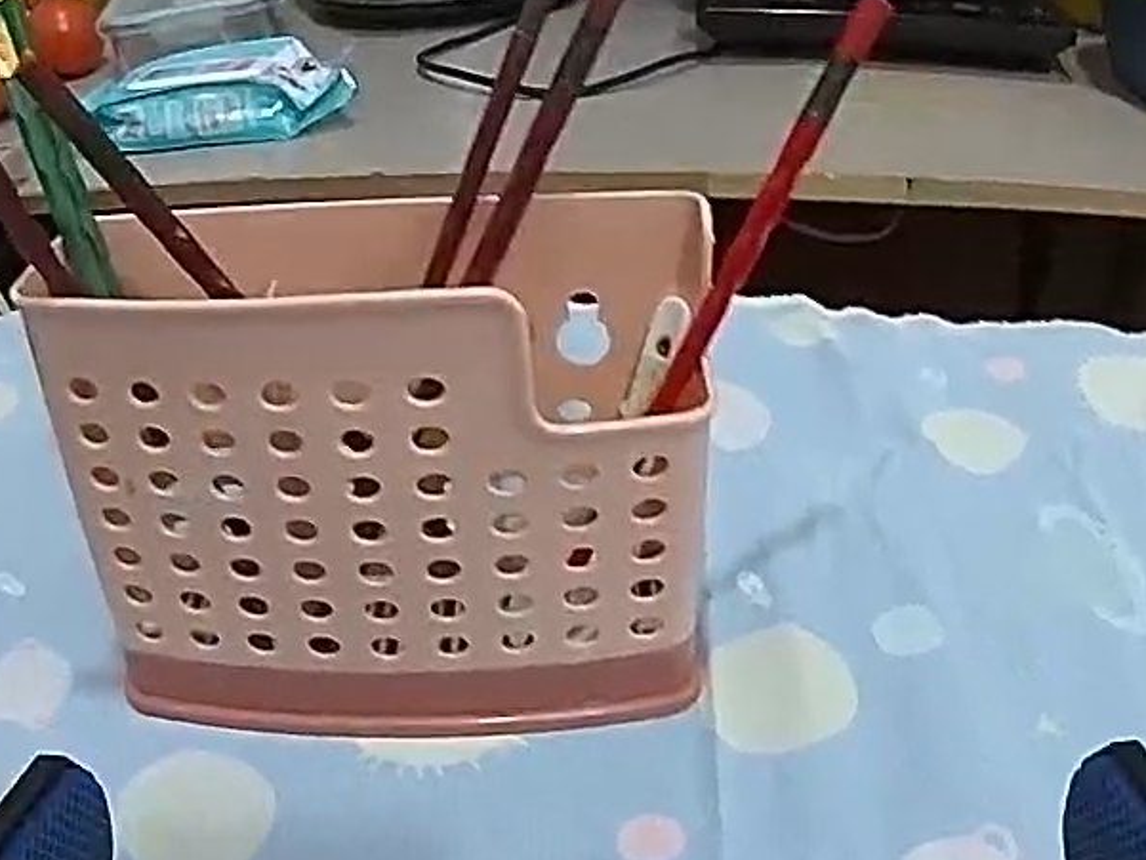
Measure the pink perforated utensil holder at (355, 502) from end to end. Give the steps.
True size ~ 17.7 cm
Opposite edges: (68, 478), (705, 459)
Size in the image = sqrt((705 - 68)**2 + (478 - 459)**2) = 637 px
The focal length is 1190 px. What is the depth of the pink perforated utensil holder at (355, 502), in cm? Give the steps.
Distance from the camera = focal length * true size / size in the image = 1190 * 17.7 / 637 = 33.1 cm
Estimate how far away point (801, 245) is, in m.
0.78
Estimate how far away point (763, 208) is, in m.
0.32
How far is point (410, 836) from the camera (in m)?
0.32
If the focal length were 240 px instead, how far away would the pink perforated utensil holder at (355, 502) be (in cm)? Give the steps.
Distance from the camera = focal length * true size / size in the image = 240 * 17.7 / 637 = 6.7 cm
